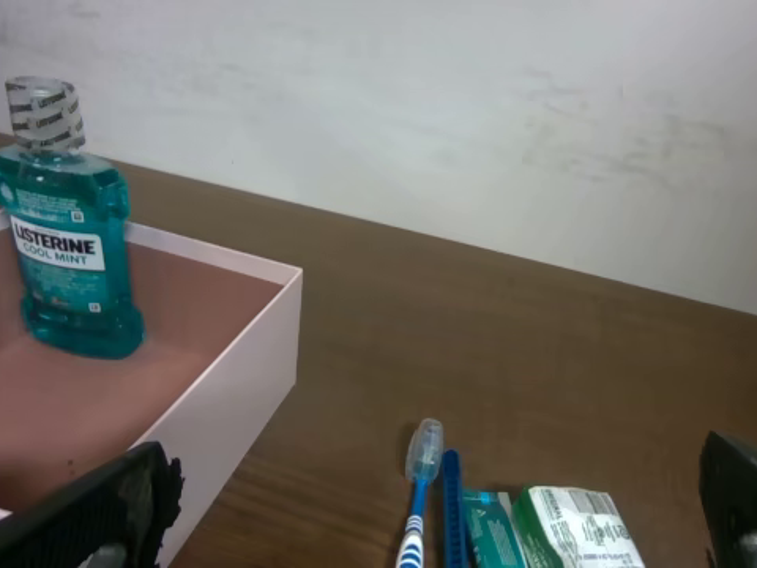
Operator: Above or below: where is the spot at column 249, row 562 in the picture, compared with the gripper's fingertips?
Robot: below
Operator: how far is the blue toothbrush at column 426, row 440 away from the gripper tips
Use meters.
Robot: 0.225 meters
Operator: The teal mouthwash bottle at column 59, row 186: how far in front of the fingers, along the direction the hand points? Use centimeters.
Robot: 20.7 centimeters
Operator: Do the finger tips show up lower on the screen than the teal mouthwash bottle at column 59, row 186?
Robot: yes
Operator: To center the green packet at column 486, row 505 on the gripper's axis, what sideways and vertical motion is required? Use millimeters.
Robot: right 39 millimeters; down 166 millimeters
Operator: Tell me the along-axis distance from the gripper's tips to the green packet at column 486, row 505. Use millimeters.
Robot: 141 millimeters
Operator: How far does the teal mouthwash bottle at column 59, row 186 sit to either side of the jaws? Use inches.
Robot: left 7.9 inches
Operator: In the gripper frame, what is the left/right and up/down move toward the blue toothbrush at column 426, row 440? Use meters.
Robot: right 0.005 meters; down 0.145 meters
